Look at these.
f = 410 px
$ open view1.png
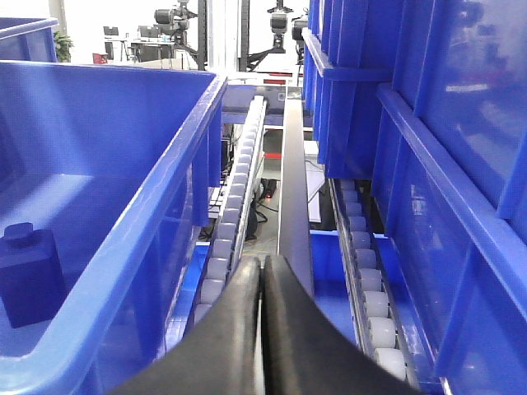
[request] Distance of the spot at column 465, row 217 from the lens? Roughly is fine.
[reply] 27 cm from the camera.
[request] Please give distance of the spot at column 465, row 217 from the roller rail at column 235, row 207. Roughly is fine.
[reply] My estimate is 36 cm.
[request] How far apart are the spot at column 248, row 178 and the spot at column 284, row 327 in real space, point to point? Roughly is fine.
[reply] Close to 59 cm.
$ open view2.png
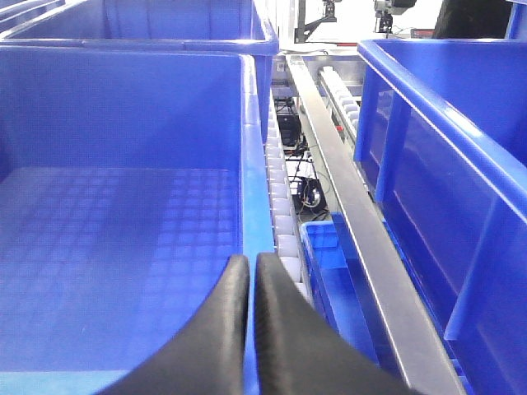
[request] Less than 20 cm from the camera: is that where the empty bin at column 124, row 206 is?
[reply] no
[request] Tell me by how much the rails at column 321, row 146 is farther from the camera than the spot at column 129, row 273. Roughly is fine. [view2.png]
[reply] 20 cm behind.
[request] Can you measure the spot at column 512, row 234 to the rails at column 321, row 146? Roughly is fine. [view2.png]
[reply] About 35 cm.
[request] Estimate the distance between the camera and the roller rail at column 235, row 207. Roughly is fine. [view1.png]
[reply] Estimated at 58 cm.
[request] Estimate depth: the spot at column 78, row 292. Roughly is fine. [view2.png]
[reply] Estimated at 36 cm.
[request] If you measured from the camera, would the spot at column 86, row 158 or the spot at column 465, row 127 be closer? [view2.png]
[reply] That's the spot at column 465, row 127.
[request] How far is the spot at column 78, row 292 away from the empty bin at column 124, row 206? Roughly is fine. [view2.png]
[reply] About 13 cm apart.
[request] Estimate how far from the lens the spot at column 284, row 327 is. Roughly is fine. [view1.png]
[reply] The depth is 8 cm.
